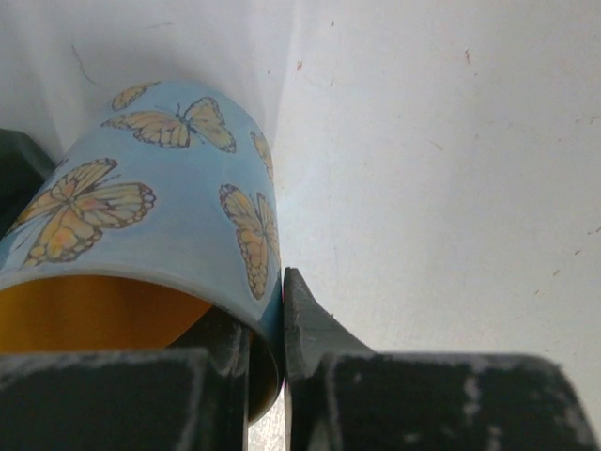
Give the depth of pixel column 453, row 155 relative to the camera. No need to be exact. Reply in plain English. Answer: Pixel column 453, row 155 appears at a camera distance of 20 centimeters.
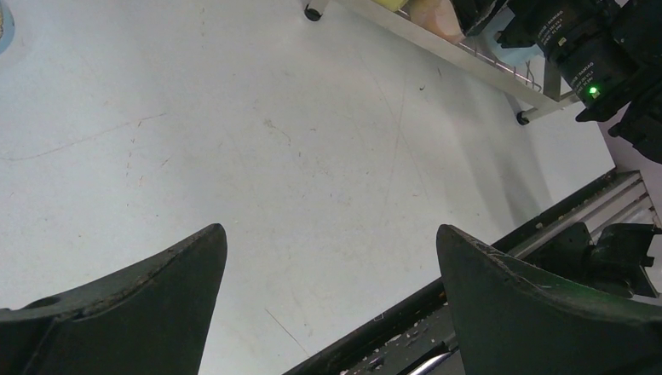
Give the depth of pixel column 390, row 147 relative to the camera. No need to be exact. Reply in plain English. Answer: Pixel column 390, row 147 appears at a camera distance of 50 centimeters.
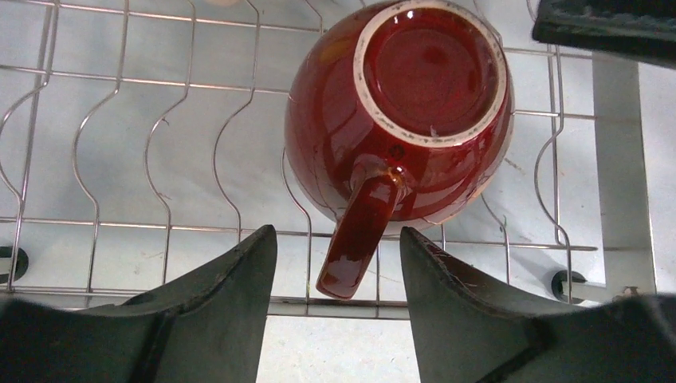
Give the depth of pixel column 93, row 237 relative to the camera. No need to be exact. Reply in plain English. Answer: Pixel column 93, row 237 appears at a camera distance of 22 centimeters.
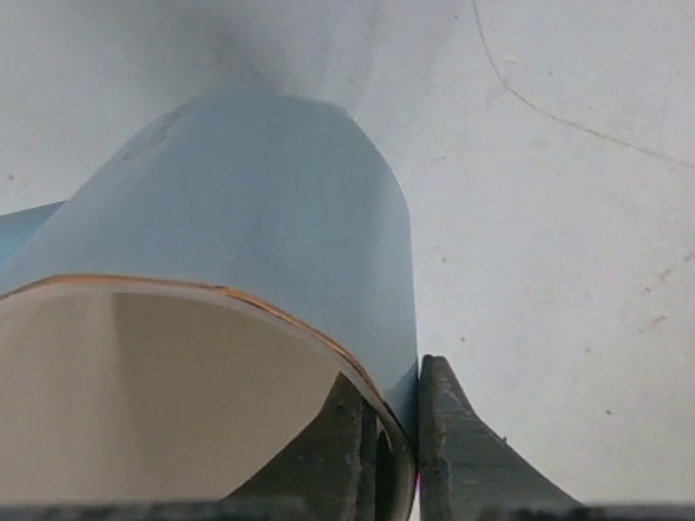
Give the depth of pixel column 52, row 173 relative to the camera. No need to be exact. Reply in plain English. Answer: Pixel column 52, row 173 appears at a camera distance of 24 centimeters.
